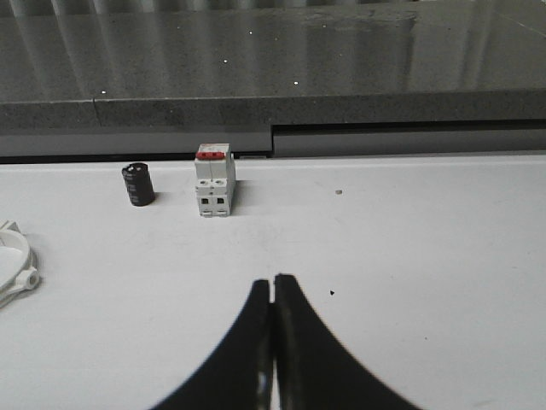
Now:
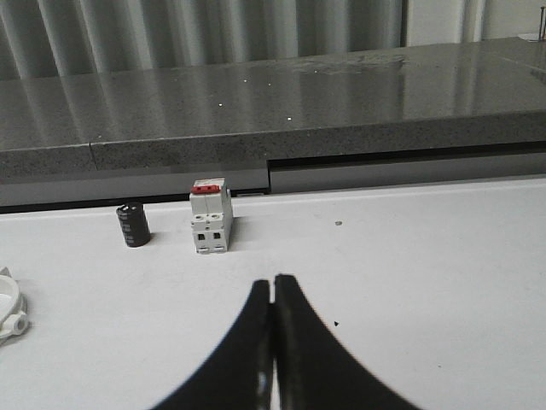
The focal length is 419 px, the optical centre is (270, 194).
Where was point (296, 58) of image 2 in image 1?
[304, 7]
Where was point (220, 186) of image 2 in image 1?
[225, 153]
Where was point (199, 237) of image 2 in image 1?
[203, 201]
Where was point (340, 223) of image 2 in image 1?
[341, 192]
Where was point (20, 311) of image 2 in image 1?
[31, 267]
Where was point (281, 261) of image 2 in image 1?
[281, 229]
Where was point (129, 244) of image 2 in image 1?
[134, 203]
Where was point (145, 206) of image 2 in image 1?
[149, 165]
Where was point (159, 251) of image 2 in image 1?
[163, 212]
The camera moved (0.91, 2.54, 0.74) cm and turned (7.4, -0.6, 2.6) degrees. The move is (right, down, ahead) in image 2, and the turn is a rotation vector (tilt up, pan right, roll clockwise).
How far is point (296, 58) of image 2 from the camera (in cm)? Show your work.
In image 1: (304, 7)
Lens distortion: small
With the camera's turn undone = (304, 7) rotated by (-7.4, 0.6, -2.6) degrees = (300, 67)
Parallax in y = 67 − 58 = 9 px, too small to triangulate
Depth by eye ≈ 102.9 cm
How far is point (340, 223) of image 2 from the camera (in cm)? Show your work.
In image 1: (341, 192)
Lens distortion: small
With the camera's turn undone = (341, 192) rotated by (-7.4, 0.6, -2.6) degrees = (347, 243)
Parallax in y = 243 − 223 = 20 px
Pixels from centre = 243 − 194 = 49 px
Depth = (focal length × move down − pixels from centre × move ahead) / parallax = (419 × 2.54 − 49 × 0.74) / 20 = (1064.26 − 36.26) / 20 = 1028 / 20 = 51.4 cm
